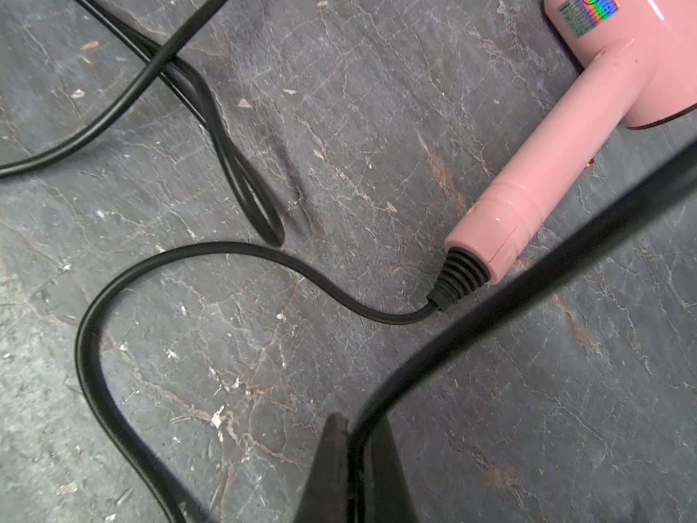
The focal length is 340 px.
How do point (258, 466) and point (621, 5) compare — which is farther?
point (621, 5)

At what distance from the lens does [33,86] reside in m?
0.135

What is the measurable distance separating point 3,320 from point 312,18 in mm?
188

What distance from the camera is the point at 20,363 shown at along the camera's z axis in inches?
5.02

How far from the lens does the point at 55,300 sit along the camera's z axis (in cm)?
13.2

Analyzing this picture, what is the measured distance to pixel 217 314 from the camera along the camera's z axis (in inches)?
5.95

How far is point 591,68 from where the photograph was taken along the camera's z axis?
0.199 m

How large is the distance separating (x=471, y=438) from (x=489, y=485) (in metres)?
0.026

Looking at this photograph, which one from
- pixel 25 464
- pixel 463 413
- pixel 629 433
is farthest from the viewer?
pixel 629 433

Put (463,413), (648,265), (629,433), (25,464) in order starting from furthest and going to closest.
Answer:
(648,265) → (629,433) → (463,413) → (25,464)

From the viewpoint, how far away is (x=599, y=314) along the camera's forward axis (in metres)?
0.228

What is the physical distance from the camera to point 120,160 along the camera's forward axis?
0.143 metres

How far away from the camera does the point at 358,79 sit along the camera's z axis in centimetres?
18.3

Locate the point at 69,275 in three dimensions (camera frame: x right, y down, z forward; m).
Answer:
(-0.112, 0.005, 0.134)

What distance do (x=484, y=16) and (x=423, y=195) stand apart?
0.128 m

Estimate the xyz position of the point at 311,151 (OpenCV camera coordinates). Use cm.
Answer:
(-1.9, -5.3, 17.1)

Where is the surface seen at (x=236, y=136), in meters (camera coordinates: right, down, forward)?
(-0.054, -0.056, 0.160)

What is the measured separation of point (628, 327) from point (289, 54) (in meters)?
0.275

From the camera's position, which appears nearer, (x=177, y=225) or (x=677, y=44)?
(x=177, y=225)

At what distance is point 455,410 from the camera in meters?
0.187

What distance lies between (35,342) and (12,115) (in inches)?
3.32

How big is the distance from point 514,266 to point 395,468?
165mm
